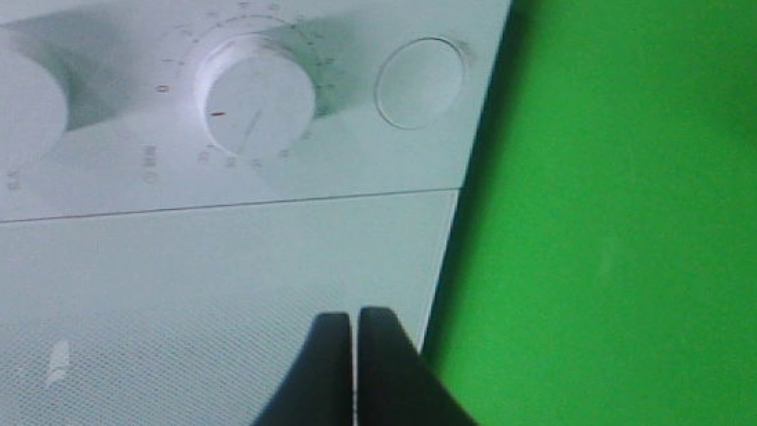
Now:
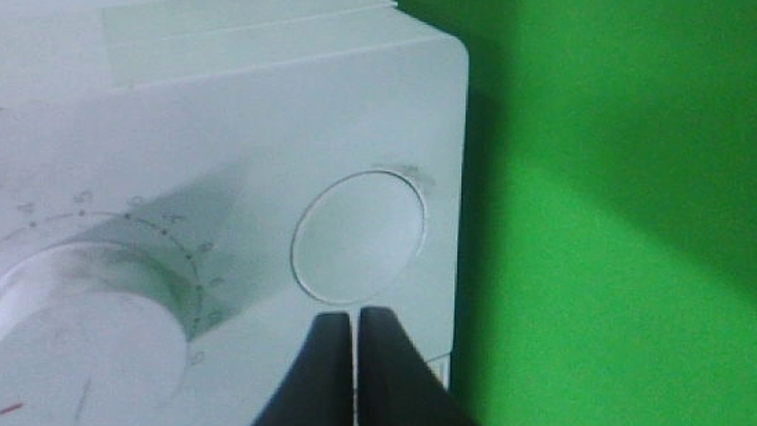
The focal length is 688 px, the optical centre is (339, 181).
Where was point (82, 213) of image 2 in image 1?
[270, 17]
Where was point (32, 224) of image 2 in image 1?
[243, 16]
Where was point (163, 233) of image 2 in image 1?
[309, 44]
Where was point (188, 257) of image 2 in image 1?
[318, 65]
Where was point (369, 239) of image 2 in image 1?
[427, 85]
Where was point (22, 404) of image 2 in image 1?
[224, 113]
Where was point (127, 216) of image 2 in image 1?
[293, 27]
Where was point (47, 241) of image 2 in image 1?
[248, 28]
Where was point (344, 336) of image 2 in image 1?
on the gripper
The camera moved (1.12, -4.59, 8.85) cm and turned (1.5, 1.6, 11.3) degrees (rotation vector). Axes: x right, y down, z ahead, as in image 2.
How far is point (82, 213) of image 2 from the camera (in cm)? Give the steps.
In image 1: (270, 17)
Lens distortion: small
Corrected for the turn = (270, 17) rotated by (-1.5, -1.6, -11.3) degrees = (222, 54)
Parallax in y = 54 − 213 = -159 px
Pixels from centre = 54 − 181 = -127 px
Depth = (focal length × move down − pixels from centre × move ahead) / parallax = (688 × (-4.59) − (-127) × 8.85) / (-159) = (-3157.92 − (-1123.95)) / (-159) = -2033.97 / (-159) = 12.8 cm
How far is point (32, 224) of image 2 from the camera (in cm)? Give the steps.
In image 1: (243, 16)
Lens distortion: small
Corrected for the turn = (243, 16) rotated by (-1.5, -1.6, -11.3) degrees = (195, 58)
Parallax in y = 58 − 224 = -166 px
Pixels from centre = 58 − 181 = -123 px
Depth = (focal length × move down − pixels from centre × move ahead) / parallax = (688 × (-4.59) − (-123) × 8.85) / (-166) = (-3157.92 − (-1088.55)) / (-166) = -2069.37 / (-166) = 12.5 cm
